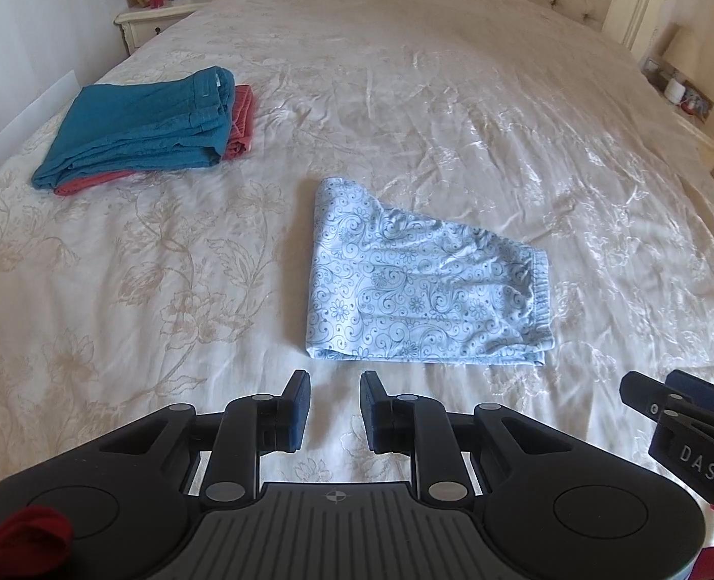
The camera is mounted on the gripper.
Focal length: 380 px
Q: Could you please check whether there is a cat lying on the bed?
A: No, there isn't.
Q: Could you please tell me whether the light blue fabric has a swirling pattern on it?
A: Yes, it does.
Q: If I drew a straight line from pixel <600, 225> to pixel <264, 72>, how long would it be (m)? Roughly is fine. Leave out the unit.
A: 0.65
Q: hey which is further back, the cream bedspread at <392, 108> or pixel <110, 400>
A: cream bedspread at <392, 108>
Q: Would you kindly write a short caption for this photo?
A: Robot gripper facing folded clothes on a bed
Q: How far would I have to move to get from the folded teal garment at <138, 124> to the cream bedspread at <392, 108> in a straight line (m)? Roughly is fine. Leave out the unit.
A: 0.41
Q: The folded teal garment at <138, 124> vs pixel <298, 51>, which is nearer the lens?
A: folded teal garment at <138, 124>
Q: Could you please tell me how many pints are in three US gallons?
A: 24 US pints
